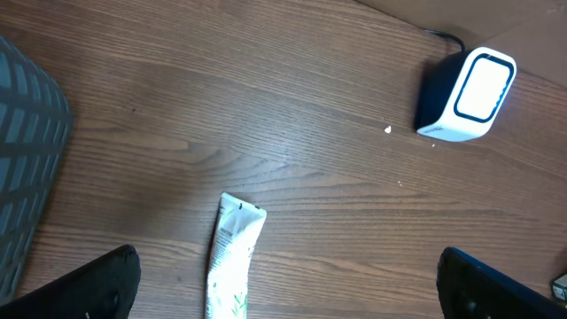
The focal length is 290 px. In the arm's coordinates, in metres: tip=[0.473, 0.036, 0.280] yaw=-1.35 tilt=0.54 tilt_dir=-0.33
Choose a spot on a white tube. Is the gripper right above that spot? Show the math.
White tube: at (241, 216)
Where the gripper would land: (216, 186)
Offset right in the picture ≈ 0.025 m
Offset up in the picture ≈ -0.031 m
Picture right, in the arm's axes = (cos(yaw), sin(yaw)) = (cos(-1.35), sin(-1.35)) = (0.219, -0.976)
Picture up, in the arm's axes = (-sin(yaw), cos(yaw)) = (0.976, 0.219)
Move = offset right · picture right + offset up · picture up = 0.025 · (0.219, -0.976) + (-0.031) · (0.976, 0.219) = (-0.025, -0.031) m
New position = tip + move = (0.473, 0.036) + (-0.025, -0.031) = (0.448, 0.005) m
Length of the move = √((-0.025)² + (-0.031)²) = 0.040 m
Lined up (within 0.02 m)? 0.040 ≥ 0.02, so no
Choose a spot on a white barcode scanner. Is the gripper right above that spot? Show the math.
White barcode scanner: at (467, 84)
Where the gripper would land: (216, 186)
Offset right in the picture ≈ 0.319 m
Offset up in the picture ≈ 0.138 m
Picture right, in the arm's axes = (cos(yaw), sin(yaw)) = (cos(-1.35), sin(-1.35)) = (0.219, -0.976)
Picture up, in the arm's axes = (-sin(yaw), cos(yaw)) = (0.976, 0.219)
Move = offset right · picture right + offset up · picture up = 0.319 · (0.219, -0.976) + 0.138 · (0.976, 0.219) = (0.205, -0.281) m
New position = tip + move = (0.473, 0.036) + (0.205, -0.281) = (0.678, -0.245) m
Length of the move = √(0.205² + (-0.281)²) = 0.348 m
Lined up (within 0.02 m)? 0.348 ≥ 0.02, so no
